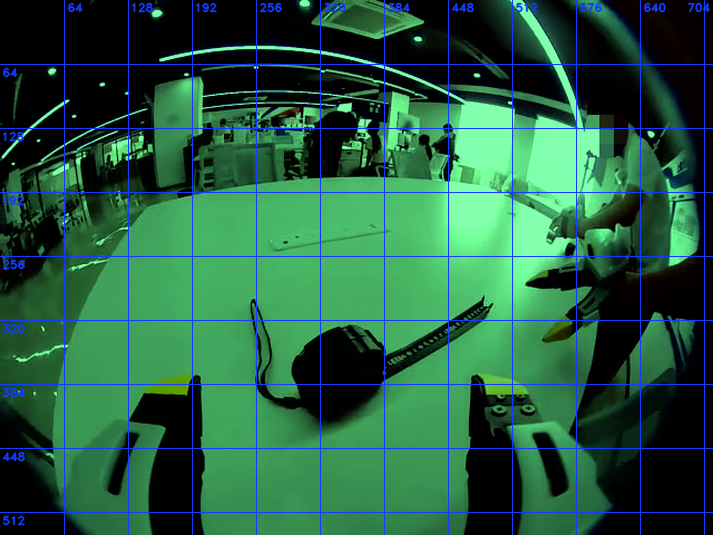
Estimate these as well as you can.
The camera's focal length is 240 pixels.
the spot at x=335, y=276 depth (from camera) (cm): 40.2
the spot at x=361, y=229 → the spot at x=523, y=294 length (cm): 41.8
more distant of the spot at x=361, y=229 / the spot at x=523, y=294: spot at x=361, y=229
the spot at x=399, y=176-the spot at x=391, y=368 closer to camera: spot at x=391, y=368
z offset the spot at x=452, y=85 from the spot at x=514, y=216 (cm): 306.4
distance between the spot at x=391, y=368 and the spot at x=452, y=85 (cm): 673.6
